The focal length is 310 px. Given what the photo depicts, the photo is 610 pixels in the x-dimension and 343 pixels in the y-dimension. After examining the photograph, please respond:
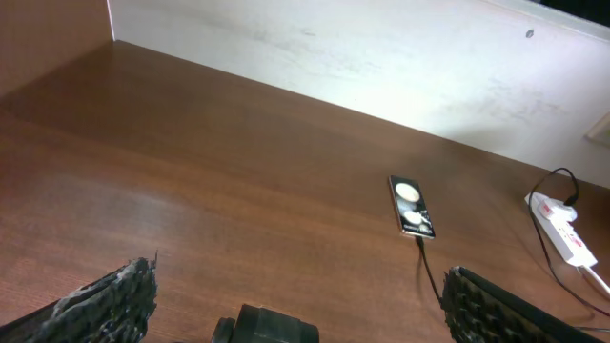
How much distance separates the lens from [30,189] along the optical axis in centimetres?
44.7

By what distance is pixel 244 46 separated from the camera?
2.744 feet

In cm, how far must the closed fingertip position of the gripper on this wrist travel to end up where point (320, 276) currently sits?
39.7

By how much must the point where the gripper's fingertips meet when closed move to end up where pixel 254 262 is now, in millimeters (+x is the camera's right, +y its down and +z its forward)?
(-74, 100, 364)

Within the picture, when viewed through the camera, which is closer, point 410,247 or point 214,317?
point 214,317

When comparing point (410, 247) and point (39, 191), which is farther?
point (410, 247)

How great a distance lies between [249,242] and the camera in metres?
0.482

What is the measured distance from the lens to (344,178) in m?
0.669

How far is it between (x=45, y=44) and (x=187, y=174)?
0.436m

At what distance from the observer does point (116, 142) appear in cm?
56.4

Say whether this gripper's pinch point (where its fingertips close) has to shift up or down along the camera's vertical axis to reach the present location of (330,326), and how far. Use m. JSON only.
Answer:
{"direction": "down", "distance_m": 0.175}

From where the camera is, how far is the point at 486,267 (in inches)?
22.95

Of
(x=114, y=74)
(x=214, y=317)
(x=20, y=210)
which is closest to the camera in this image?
(x=214, y=317)

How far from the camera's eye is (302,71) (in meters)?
0.868

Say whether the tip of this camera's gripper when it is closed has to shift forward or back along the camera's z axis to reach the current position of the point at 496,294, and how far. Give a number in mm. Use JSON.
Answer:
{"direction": "back", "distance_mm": 20}

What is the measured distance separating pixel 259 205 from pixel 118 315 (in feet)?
1.542

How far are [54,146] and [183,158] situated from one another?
0.205 m

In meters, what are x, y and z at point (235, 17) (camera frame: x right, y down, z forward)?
(-0.180, -0.398, 0.793)

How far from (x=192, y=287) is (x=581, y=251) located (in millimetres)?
784

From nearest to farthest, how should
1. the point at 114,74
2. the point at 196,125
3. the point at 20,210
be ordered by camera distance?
the point at 20,210 < the point at 196,125 < the point at 114,74

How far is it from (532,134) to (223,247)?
37.56 inches

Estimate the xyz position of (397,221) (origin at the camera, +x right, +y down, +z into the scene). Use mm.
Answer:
(182, 98, 612)

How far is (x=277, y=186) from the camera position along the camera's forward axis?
1.948ft

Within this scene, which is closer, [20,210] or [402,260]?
[20,210]

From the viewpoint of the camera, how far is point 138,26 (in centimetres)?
82.5

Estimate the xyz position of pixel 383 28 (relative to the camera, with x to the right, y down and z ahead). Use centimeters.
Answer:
(19.7, -36.4, 77.8)

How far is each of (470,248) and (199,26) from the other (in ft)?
2.738
